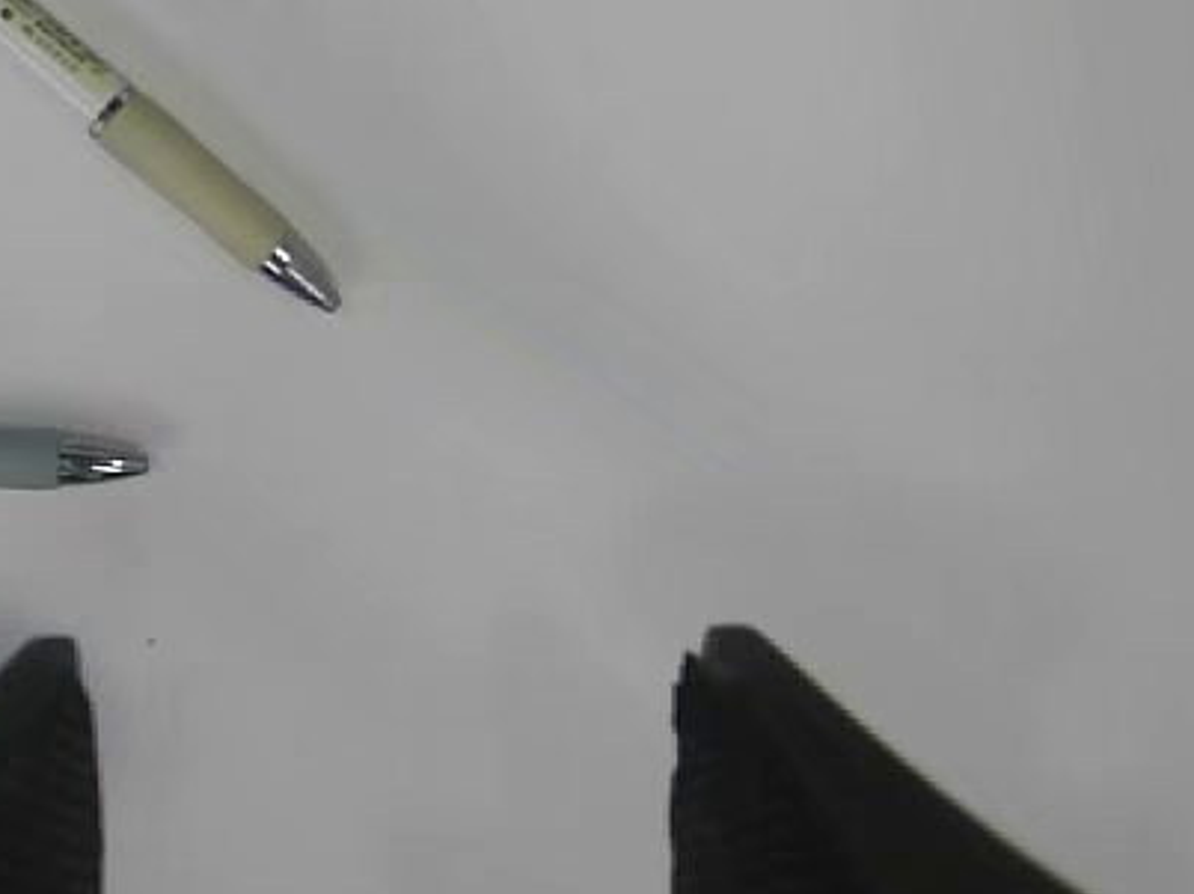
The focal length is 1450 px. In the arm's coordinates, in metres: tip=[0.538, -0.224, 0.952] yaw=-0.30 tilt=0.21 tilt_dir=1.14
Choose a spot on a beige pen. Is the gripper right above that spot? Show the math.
Beige pen: pixel (37, 37)
Spot straight below the gripper: (342, 318)
Gap right in the image ≈ -0.054 m
Gap up in the image ≈ 0.051 m
Image right, in the arm's axes = (cos(yaw), sin(yaw)) = (cos(-0.30), sin(-0.30)) = (0.955, -0.296)
Image up, in the arm's axes = (-sin(yaw), cos(yaw)) = (0.296, 0.955)
Move = gap right × image right + gap up × image up = -0.054 × (0.955, -0.296) + 0.051 × (0.296, 0.955) = (-0.036, 0.065) m
Target = tip + move = (0.538, -0.224) + (-0.036, 0.065) = (0.502, -0.159) m
Length of the move = √((-0.036)² + 0.065²) = 0.074 m
Lined up (within 0.02 m)? 0.074 ≥ 0.02, so no
